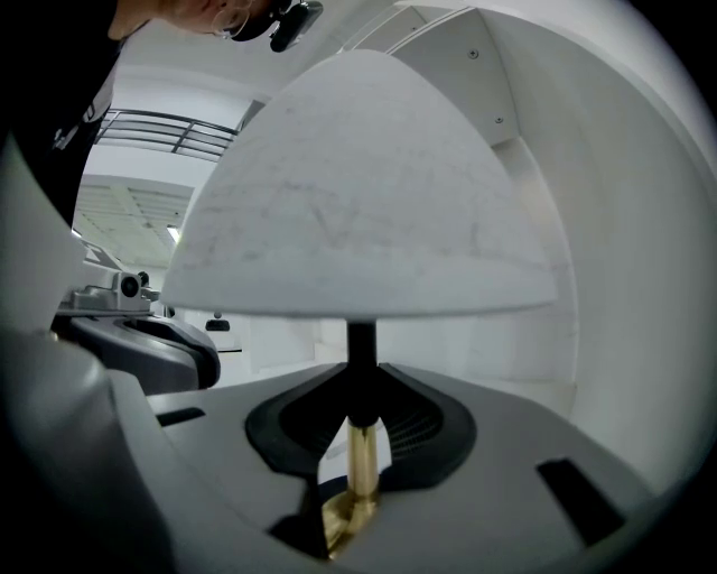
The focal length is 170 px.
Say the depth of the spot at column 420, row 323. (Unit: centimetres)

Around 33.5 centimetres.

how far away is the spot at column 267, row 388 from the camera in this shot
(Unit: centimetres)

It's roughly 6.8 centimetres from the lens.

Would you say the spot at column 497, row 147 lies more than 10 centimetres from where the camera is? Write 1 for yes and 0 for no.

1

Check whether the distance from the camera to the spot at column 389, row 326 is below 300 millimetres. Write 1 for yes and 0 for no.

0

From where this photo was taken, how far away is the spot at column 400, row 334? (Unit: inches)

Its depth is about 14.3 inches.

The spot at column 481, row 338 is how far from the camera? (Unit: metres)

Roughly 0.248 metres from the viewpoint.

